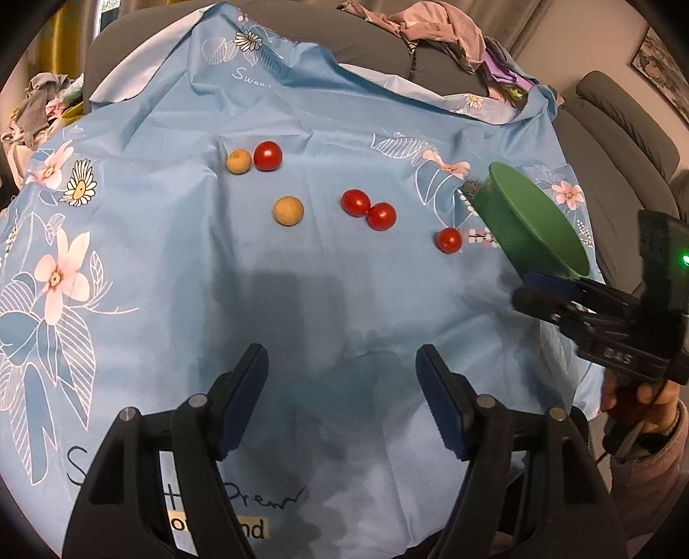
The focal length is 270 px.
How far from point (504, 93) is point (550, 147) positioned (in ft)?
0.747

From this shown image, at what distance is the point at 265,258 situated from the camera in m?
0.201

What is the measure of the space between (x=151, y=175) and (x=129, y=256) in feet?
0.258

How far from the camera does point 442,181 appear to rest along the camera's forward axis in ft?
0.991

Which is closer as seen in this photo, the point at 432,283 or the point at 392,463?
the point at 392,463

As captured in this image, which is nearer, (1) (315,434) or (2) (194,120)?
(1) (315,434)

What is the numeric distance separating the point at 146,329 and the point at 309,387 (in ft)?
0.389

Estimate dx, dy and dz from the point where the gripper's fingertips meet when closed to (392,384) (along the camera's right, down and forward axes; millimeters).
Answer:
(31, 34, 33)

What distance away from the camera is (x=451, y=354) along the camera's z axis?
7.19 inches

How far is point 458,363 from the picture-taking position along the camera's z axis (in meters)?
0.178

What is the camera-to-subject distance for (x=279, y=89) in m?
0.390

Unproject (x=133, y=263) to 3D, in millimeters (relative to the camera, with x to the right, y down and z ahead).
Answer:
(-166, -14, 158)

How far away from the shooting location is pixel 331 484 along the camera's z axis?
0.368 ft

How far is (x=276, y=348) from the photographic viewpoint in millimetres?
166

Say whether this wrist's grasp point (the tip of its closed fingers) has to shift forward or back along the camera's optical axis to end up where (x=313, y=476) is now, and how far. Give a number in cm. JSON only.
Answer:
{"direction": "back", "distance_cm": 2.0}

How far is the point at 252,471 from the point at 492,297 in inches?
9.93

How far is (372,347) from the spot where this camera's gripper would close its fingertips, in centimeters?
6.2

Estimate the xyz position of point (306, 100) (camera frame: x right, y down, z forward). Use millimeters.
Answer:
(-68, -316, 380)

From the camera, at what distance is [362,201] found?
24.8 centimetres

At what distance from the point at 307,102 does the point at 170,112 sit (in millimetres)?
230

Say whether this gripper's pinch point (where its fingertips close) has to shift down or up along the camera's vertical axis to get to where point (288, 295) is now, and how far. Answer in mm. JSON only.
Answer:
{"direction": "up", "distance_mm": 25}

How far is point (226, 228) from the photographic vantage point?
0.195 metres

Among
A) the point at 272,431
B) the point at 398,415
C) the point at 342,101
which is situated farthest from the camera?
the point at 342,101

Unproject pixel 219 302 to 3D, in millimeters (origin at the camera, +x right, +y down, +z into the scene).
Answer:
(-74, 12, 142)

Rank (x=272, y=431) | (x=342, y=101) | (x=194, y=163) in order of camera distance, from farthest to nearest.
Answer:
(x=342, y=101) → (x=194, y=163) → (x=272, y=431)

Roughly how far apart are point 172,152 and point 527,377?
0.425 meters

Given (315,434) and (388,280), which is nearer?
(315,434)
